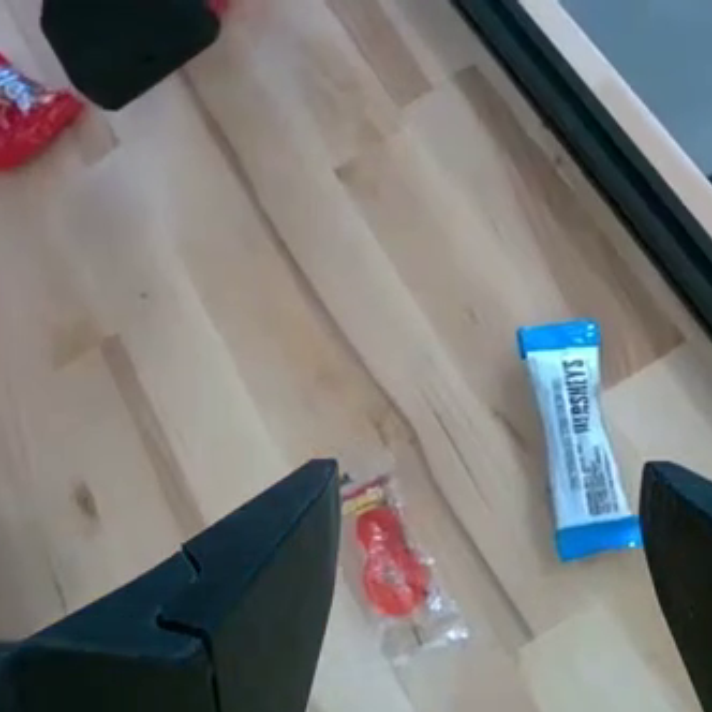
Is the gripper to the left of the red candy packet at 1,110 in the image?
=> no
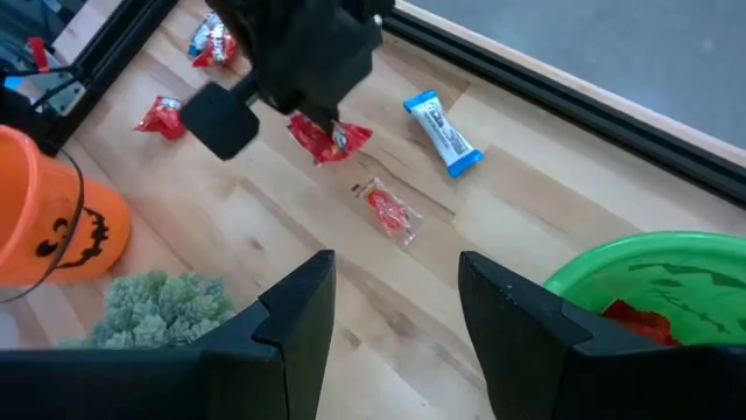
Is the gripper to the left of the green bucket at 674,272 in the image?
=> yes
